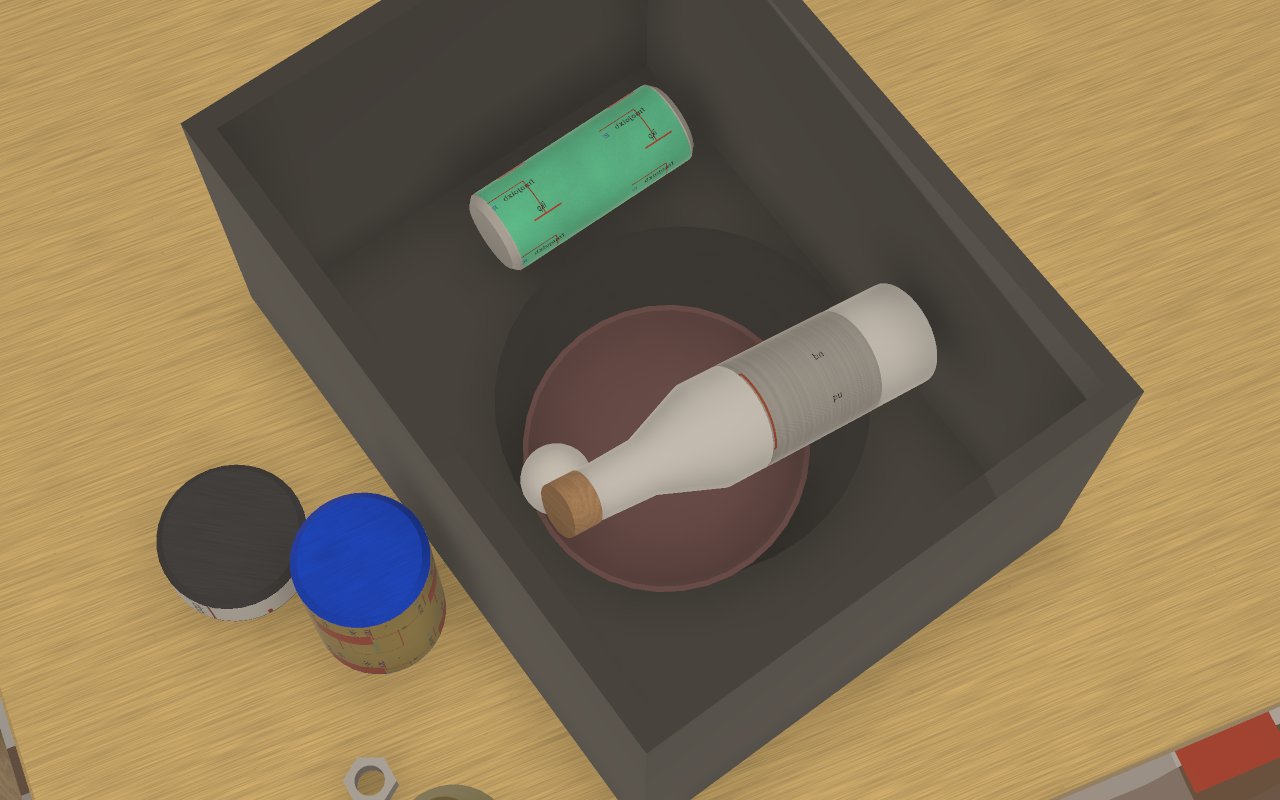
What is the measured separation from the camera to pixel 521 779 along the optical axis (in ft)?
3.91

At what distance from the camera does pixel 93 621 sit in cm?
122.4

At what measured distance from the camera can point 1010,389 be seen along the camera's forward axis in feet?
3.77

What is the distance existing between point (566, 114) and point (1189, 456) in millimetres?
432

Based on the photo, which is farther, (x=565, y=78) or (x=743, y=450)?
(x=565, y=78)

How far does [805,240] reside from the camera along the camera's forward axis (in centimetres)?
129.0

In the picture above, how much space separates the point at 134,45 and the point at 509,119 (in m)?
0.26

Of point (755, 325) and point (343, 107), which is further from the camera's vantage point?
point (755, 325)

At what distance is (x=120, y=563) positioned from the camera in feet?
4.06

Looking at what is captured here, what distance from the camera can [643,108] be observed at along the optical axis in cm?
128.1

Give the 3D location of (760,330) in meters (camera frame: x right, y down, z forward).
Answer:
(0.072, -0.041, 1.280)

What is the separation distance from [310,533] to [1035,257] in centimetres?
47.8

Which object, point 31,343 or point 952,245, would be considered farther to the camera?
point 31,343

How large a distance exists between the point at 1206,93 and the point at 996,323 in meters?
0.33

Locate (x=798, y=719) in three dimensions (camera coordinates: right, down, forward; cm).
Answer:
(8.9, 17.9, 120.3)

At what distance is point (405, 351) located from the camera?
4.202 feet

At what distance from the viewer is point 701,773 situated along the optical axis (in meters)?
1.14
